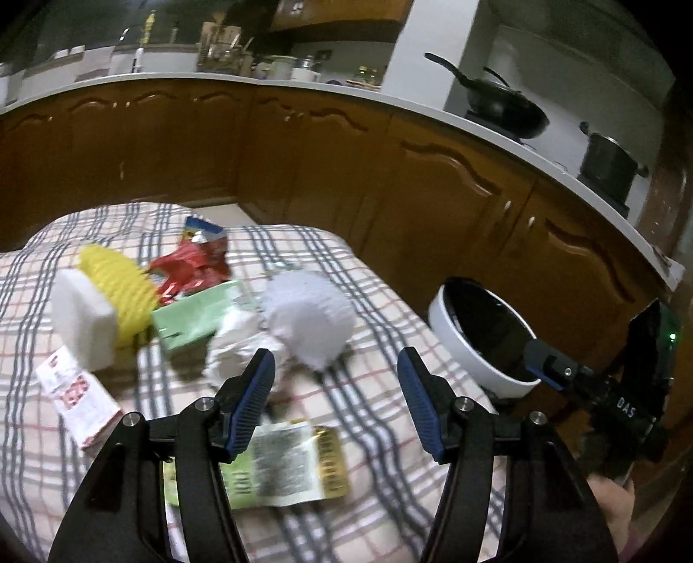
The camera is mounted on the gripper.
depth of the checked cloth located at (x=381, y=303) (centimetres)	32.5
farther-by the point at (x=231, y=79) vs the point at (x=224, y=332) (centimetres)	81.2
